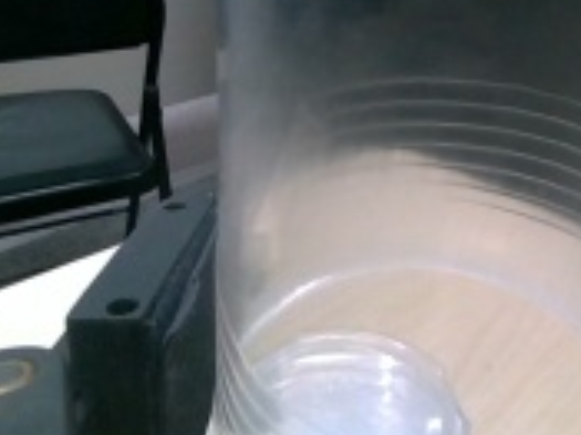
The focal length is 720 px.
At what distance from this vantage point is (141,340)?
7.2 centimetres

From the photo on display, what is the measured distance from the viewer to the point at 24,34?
1.003m

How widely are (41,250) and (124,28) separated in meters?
0.740

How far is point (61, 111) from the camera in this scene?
1.319 m

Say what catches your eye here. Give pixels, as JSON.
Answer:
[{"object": "cup", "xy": [559, 207]}]

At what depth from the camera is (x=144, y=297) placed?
2.96 inches

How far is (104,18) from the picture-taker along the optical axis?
1028 mm

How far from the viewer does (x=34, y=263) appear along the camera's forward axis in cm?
159.0

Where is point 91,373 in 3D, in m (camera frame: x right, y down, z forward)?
(-0.019, 0.015, 0.074)

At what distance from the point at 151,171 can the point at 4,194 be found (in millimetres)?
216

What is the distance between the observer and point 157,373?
7.4cm

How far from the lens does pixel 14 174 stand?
1.117 meters

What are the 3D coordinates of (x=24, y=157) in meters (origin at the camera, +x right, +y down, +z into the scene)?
(-0.406, -0.094, 1.158)
